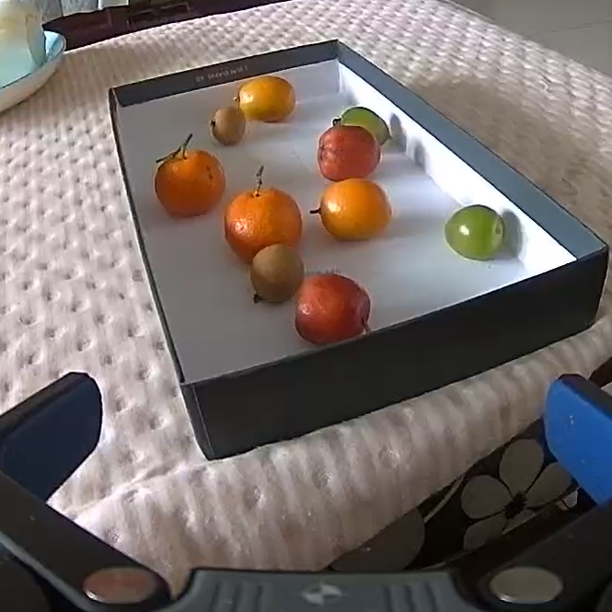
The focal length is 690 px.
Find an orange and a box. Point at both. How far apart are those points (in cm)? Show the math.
Orange: pixel (354, 210), depth ≈ 33.0 cm
Box: pixel (446, 317), depth ≈ 23.7 cm
Gap across the image ≈ 4.8 cm
Depth gap = 33.0 - 23.7 = 9.3 cm
Total distance = √(gap across the image² + depth gap²) = √(4.8² + 9.3²) = 10.5 cm
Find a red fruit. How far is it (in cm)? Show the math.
Position in the image: (334, 309)
Edges: (296, 309), (370, 309)
Apparent size = 370 - 296 = 74 px
Real size ≈ 3.0 cm
Depth = focal length × real size / apparent size = 690 × 3.0 / 74 = 28.0 cm
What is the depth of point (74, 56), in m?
0.64
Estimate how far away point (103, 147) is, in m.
0.47
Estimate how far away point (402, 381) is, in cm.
24.5
